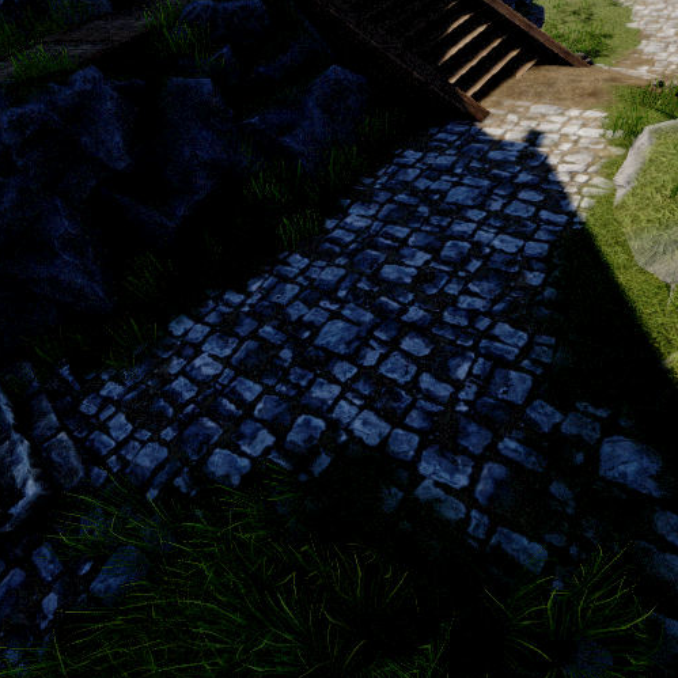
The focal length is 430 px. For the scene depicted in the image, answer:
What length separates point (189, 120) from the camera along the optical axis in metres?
5.78

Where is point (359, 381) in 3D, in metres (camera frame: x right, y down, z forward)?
(0.20, 0.41, 4.10)

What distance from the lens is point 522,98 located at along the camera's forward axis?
747cm

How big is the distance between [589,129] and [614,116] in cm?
53

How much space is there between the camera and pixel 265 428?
156 inches

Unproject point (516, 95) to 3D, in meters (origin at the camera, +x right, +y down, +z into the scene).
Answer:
(3.07, -4.17, 7.57)

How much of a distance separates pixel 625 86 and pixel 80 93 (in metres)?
8.37

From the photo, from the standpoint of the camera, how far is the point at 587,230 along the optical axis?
4834 millimetres

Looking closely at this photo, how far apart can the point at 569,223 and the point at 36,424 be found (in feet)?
20.0

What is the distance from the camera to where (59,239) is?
511 centimetres

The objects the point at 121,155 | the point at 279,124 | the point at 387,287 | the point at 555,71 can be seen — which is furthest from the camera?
the point at 555,71

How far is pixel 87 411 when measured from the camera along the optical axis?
4.60 metres

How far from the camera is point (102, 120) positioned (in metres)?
5.18

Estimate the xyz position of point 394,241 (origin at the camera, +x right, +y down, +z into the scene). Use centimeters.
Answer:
(70, -120, 543)

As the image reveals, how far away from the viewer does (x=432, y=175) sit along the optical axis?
6.26 m

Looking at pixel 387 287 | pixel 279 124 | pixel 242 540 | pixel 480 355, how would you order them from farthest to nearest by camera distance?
pixel 279 124 > pixel 387 287 > pixel 480 355 > pixel 242 540

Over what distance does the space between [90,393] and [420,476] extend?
144 inches

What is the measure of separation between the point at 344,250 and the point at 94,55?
438cm

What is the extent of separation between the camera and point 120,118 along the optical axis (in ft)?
17.7

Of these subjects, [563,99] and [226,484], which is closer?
[226,484]

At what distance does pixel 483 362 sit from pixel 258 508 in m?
2.33

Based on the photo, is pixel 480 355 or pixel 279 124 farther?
pixel 279 124

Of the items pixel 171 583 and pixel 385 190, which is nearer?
pixel 171 583
